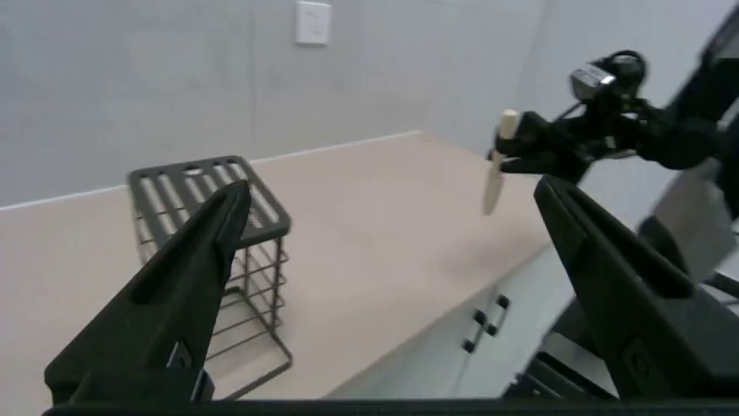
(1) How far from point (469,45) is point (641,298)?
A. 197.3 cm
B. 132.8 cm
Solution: B.
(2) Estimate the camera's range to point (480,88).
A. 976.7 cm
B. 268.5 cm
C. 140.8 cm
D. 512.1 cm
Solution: C.
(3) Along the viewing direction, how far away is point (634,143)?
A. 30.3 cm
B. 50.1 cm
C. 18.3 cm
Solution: B.
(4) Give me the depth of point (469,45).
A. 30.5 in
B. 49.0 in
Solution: B.
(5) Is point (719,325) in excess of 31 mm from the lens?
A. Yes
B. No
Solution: A.
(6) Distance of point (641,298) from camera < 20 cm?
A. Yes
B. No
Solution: A.
